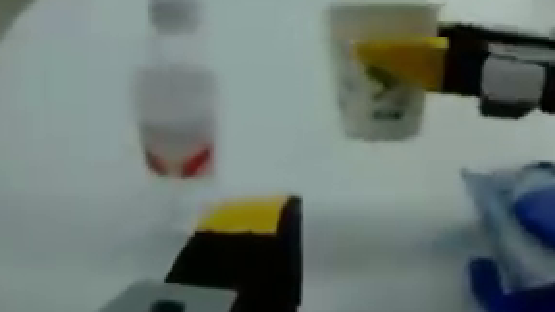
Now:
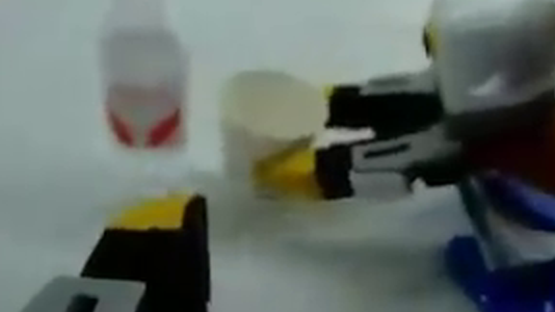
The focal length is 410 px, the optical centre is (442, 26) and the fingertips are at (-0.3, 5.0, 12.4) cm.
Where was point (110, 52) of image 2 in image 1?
[143, 93]
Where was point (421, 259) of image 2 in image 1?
[445, 279]
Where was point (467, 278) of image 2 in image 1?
[486, 299]
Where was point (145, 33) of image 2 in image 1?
[174, 70]
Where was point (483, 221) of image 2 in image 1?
[501, 245]
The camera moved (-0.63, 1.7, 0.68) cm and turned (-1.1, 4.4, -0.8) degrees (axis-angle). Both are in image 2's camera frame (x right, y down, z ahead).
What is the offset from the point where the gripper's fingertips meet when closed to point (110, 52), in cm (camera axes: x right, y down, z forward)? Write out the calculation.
Same point in image 1: (143, 93)
Lens distortion: too large to triangulate
Estimated depth ≈ 15.2 cm
Right of the camera ≈ -16.3 cm
Down from the camera ≈ 1.3 cm
Offset = (right, down, depth) - fingertips = (-16.3, 1.3, 15.2) - (-0.3, 5.0, 12.4) = (-16.0, -3.7, 2.8) cm
Between the fingers? no
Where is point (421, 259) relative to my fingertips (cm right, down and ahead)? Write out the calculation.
Same point in image 1: (445, 279)
Lens distortion: too large to triangulate
Estimated depth ≈ 25.9 cm
Right of the camera ≈ -1.5 cm
Down from the camera ≈ 16.6 cm
Offset = (right, down, depth) - fingertips = (-1.5, 16.6, 25.9) - (-0.3, 5.0, 12.4) = (-1.2, 11.6, 13.5) cm
Between the fingers? no
